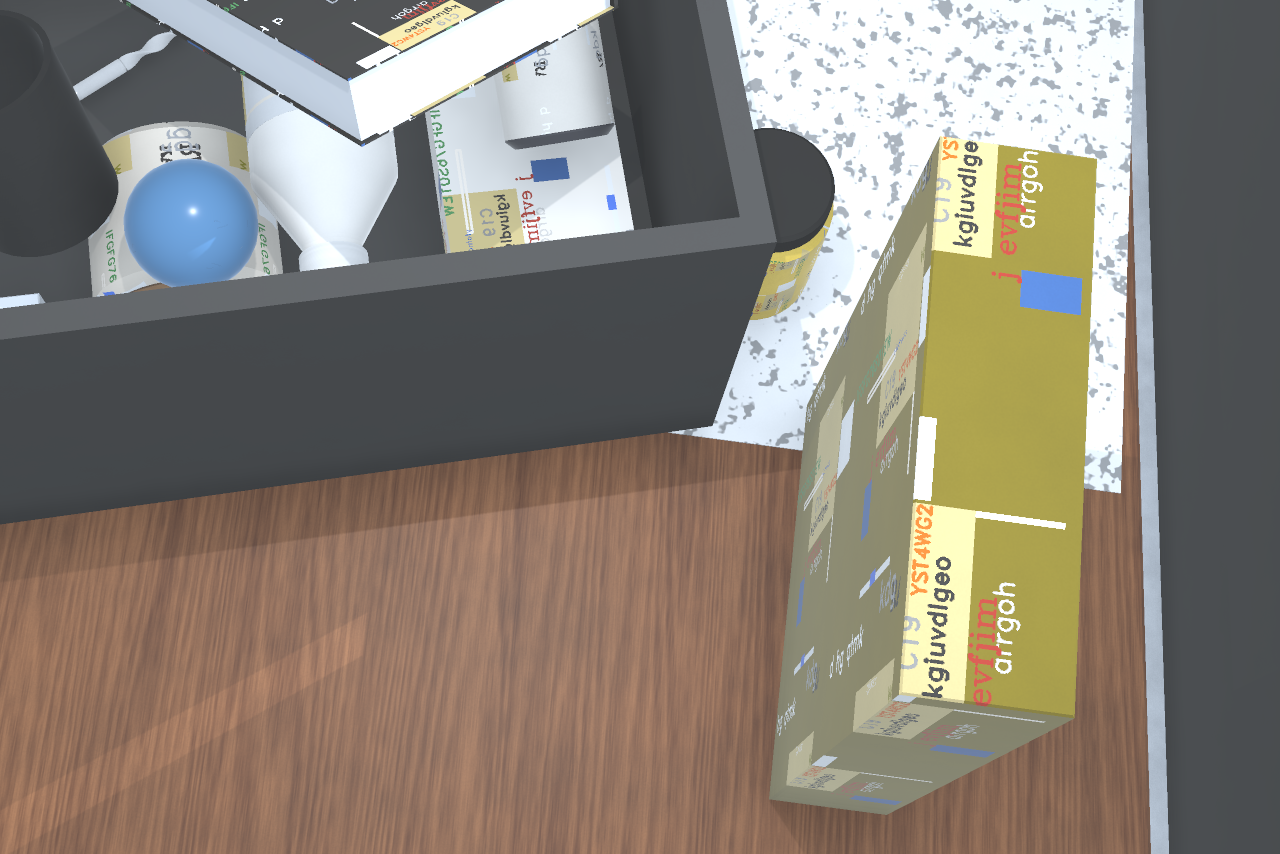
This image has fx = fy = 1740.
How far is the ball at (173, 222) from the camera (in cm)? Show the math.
Actual span: about 5.5 cm
Endpoints: (124, 229), (256, 213)
Span in pixels = sqrt((256 - 124)^2 + (229 - 213)^2) = 133 px
Distance = focal length * actual span / span in pixels = 1740 * 5.5 / 133 = 72.0 cm
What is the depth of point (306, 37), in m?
0.643
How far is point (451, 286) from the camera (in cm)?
64.7
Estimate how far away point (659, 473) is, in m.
0.858
